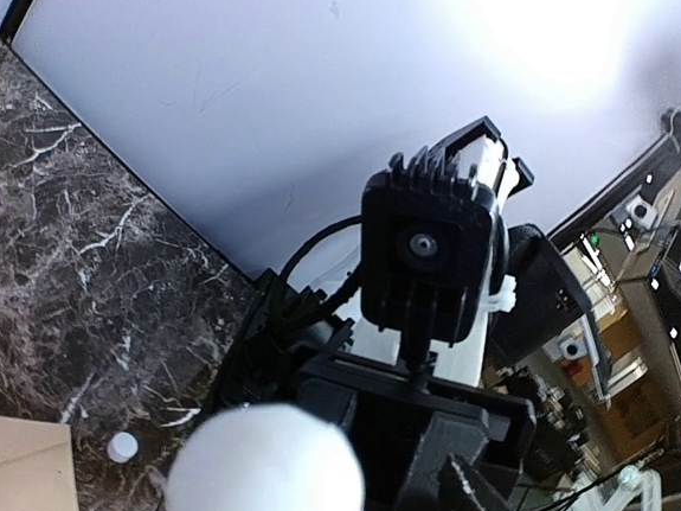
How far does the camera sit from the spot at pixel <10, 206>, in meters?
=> That's 0.36 meters.
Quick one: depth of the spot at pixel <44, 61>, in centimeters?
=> I'd estimate 57 centimeters.
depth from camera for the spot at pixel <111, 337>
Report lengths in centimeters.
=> 38 centimeters, roughly.
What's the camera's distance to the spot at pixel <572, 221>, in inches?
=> About 24 inches from the camera.
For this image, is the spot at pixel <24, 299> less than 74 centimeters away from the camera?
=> yes
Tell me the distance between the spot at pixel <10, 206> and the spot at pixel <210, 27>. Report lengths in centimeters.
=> Approximately 39 centimeters.
